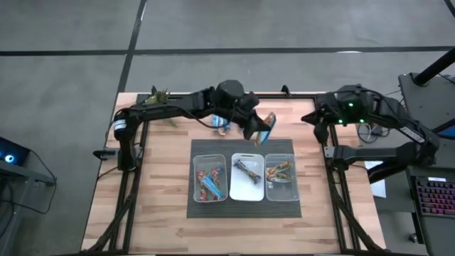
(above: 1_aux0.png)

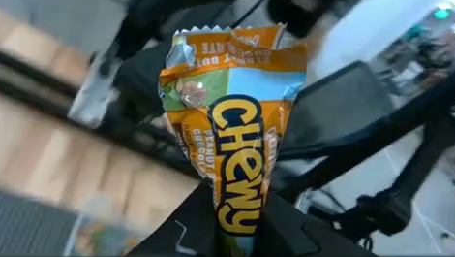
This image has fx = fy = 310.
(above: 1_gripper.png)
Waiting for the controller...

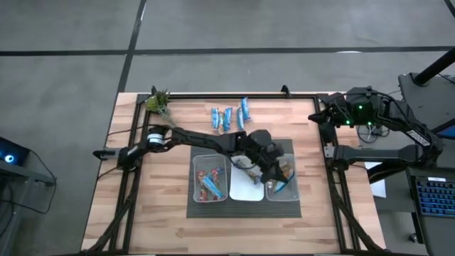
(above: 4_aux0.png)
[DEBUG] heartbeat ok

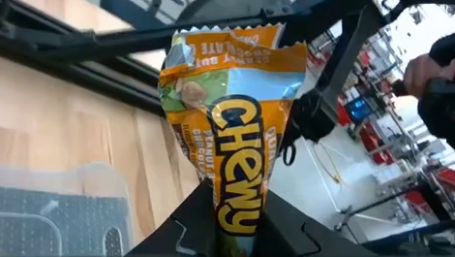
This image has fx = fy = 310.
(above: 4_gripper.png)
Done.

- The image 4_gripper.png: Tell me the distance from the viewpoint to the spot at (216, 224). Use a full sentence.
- The spot at (216, 224) appears at a camera distance of 7.7 centimetres.
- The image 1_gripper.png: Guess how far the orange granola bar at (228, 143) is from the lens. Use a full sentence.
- The distance between the lens and the orange granola bar at (228, 143) is 7.7 centimetres.
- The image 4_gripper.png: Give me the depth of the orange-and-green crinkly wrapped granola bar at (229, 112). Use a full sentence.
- The depth of the orange-and-green crinkly wrapped granola bar at (229, 112) is 7.5 centimetres.
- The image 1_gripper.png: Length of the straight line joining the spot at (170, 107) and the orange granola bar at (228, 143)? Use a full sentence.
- The Euclidean distance from the spot at (170, 107) to the orange granola bar at (228, 143) measures 1.8 centimetres.
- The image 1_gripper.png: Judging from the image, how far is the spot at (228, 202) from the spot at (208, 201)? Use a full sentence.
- The spot at (228, 202) and the spot at (208, 201) are 0.7 centimetres apart.
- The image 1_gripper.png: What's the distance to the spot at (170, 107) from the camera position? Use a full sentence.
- The image puts the spot at (170, 107) at a depth of 8.0 centimetres.
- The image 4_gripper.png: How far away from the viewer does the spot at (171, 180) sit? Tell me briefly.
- The spot at (171, 180) is at a depth of 39.5 centimetres.
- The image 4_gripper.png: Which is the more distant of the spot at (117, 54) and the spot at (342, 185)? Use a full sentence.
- Comparing the spot at (117, 54) with the spot at (342, 185), the object at greater depth is the spot at (342, 185).
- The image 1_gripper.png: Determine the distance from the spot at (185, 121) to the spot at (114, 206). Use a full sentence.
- The vector from the spot at (185, 121) to the spot at (114, 206) has a length of 41.4 centimetres.
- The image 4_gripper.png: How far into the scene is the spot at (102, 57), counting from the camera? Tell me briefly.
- The spot at (102, 57) sits 33.0 centimetres from the camera.
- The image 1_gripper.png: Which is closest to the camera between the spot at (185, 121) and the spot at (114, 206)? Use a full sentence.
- Between the spot at (185, 121) and the spot at (114, 206), the lens is nearest to the spot at (185, 121).
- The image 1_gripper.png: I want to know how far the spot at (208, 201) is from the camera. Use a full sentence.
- The distance between the lens and the spot at (208, 201) is 8.4 centimetres.
